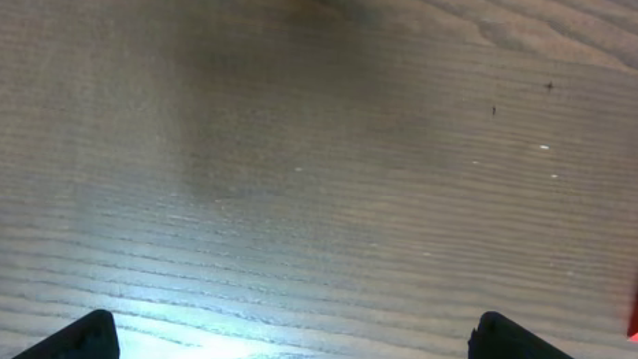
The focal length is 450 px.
[INFO] camera proximity the spot at pixel <143, 73> vs the spot at pixel <86, 354>: the spot at pixel <86, 354>
[INFO] the spot at pixel <292, 62> camera range: 0.235 meters
[INFO] the spot at pixel <410, 317> camera range: 0.251 meters
[INFO] 3D distance between the spot at pixel <410, 317> and the spot at pixel <143, 73>: 0.193 meters
[INFO] depth reading for the spot at pixel <527, 193>: 0.264 meters
